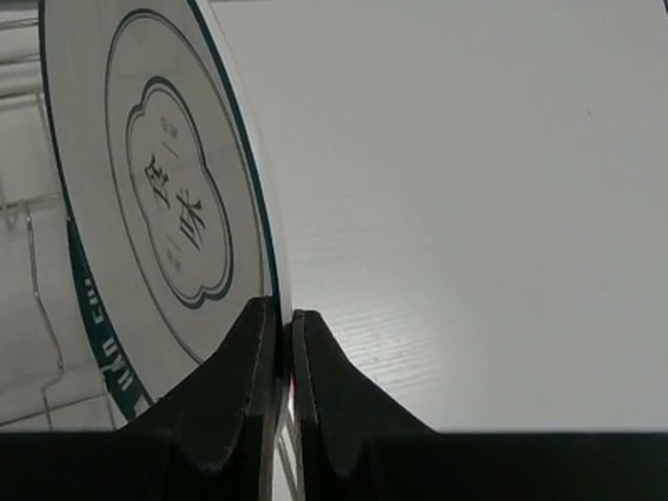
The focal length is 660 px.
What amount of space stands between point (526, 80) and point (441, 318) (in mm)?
191

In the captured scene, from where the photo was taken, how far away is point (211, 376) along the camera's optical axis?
99mm

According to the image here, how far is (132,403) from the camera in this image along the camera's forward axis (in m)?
0.262

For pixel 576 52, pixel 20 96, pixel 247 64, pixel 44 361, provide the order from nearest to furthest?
pixel 44 361 < pixel 20 96 < pixel 247 64 < pixel 576 52

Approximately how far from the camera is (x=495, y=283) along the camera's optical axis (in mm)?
442

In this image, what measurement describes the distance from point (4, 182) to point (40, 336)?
0.294 ft

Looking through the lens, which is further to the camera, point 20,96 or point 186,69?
point 20,96

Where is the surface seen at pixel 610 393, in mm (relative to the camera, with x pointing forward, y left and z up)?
(453, -184, -95)

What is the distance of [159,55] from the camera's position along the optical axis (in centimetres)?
16.4

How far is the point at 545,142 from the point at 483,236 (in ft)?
0.297

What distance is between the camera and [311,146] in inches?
16.58

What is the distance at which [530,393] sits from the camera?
43.4cm

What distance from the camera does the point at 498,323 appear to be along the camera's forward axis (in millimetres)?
437

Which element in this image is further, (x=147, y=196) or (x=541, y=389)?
(x=541, y=389)

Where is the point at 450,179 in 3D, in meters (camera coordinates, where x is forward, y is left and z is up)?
(0.447, -0.077, 0.048)

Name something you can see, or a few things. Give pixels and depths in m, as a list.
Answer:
- white plate [156,202]: 0.199 m

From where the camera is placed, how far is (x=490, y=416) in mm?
422

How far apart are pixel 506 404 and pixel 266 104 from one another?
0.245m
